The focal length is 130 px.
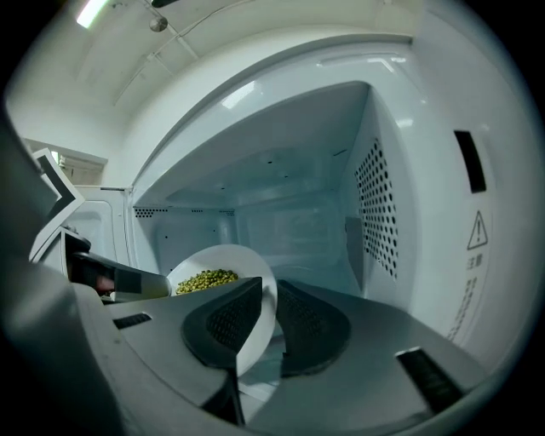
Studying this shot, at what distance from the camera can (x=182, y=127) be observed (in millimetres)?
69

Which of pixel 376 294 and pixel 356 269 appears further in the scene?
pixel 356 269

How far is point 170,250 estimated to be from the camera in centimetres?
20.2

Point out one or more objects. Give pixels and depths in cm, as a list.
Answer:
- bowl [251,262]: 13.7 cm

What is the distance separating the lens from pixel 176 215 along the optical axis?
0.22 meters

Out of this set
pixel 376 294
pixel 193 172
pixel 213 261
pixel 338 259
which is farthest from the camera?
pixel 338 259

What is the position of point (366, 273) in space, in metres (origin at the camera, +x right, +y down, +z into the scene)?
(0.080, 0.048, 0.087)

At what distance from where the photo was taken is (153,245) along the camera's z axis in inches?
6.62

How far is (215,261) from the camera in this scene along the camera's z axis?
149 millimetres

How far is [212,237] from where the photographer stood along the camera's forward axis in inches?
12.36

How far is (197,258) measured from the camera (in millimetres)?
152

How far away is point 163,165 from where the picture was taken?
81mm

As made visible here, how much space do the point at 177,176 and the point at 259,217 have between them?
0.27 meters

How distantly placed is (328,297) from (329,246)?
229mm

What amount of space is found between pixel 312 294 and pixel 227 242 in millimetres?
313

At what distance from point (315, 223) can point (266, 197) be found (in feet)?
0.43

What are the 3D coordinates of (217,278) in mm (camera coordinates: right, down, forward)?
(-61, 71, 133)

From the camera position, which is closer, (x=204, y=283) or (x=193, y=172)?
(x=193, y=172)
